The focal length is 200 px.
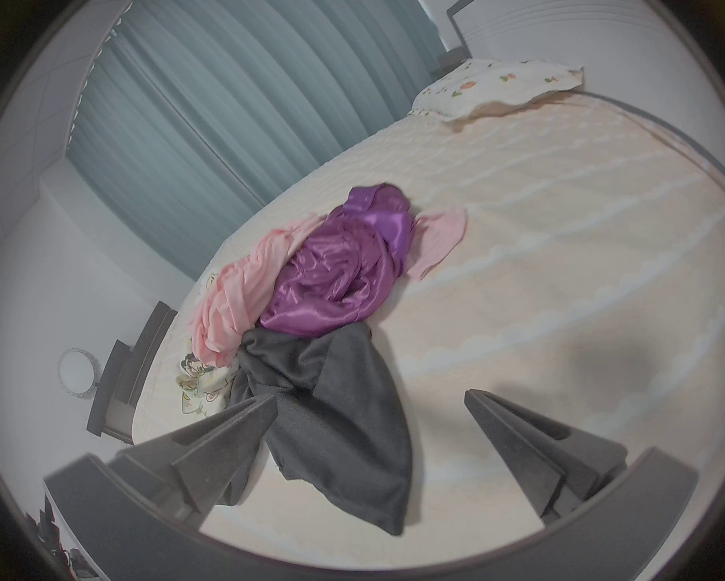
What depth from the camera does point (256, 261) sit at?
0.244 metres

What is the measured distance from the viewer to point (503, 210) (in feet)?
0.615

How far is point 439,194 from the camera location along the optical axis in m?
0.262

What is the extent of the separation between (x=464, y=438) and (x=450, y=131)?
23.32 inches

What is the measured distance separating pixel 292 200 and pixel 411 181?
2.020 feet

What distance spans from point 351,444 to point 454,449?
67 mm

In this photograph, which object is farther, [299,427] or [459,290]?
[459,290]

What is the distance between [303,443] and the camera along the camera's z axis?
0.130 meters

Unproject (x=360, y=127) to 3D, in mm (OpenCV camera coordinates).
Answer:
(-16, -1076, 1133)

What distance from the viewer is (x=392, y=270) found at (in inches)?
7.39

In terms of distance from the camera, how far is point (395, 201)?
0.743ft

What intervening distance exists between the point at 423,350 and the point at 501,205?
18.6 centimetres

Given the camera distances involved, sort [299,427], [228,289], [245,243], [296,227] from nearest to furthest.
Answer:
1. [299,427]
2. [228,289]
3. [296,227]
4. [245,243]

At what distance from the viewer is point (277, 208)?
865mm

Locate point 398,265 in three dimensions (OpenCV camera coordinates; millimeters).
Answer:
(34, -24, 192)

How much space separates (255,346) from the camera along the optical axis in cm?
19.8

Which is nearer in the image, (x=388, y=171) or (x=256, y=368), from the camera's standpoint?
(x=256, y=368)

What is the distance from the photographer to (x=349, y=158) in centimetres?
75.1

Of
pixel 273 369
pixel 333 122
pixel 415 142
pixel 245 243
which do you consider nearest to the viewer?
pixel 273 369

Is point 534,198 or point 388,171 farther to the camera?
point 388,171

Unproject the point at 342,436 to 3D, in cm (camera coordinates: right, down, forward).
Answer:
(-1.4, 10.1, 12.3)

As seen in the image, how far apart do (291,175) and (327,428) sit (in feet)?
5.406

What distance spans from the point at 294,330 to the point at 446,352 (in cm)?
13.7
